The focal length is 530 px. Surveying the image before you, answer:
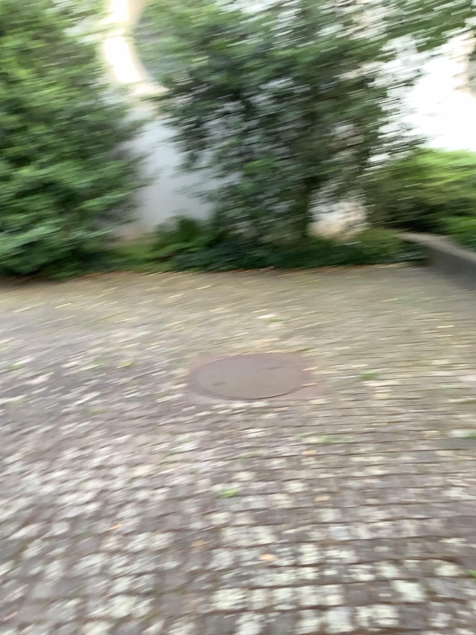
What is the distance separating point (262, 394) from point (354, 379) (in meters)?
0.67

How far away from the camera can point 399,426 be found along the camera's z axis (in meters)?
2.93

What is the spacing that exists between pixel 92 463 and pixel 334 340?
2419mm

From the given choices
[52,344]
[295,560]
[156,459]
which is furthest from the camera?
[52,344]

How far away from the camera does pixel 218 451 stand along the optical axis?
2.77m

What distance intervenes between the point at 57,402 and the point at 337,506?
6.62 feet

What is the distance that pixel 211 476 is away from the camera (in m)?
2.56

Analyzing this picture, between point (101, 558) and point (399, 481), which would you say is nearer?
point (101, 558)

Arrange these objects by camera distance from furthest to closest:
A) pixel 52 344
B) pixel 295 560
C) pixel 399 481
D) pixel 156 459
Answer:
pixel 52 344, pixel 156 459, pixel 399 481, pixel 295 560

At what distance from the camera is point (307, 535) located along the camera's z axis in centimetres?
212

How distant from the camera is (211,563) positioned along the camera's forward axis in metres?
1.99

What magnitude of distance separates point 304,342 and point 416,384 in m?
1.17

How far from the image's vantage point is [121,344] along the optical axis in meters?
4.54

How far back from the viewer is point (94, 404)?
3.41m

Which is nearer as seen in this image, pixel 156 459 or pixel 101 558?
pixel 101 558

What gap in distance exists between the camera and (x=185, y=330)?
16.1ft

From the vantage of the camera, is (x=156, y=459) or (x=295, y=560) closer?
(x=295, y=560)

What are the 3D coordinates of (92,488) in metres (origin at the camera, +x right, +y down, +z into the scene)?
(-0.69, 0.82, 2.49)

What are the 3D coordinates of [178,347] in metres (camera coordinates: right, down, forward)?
(-0.51, 0.27, 4.43)

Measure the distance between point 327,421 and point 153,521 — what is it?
1.21 m

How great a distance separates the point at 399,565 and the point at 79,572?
46.8 inches

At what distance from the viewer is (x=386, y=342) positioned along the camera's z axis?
4.33 metres

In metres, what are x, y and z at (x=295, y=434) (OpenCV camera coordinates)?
(0.31, 0.65, 2.92)
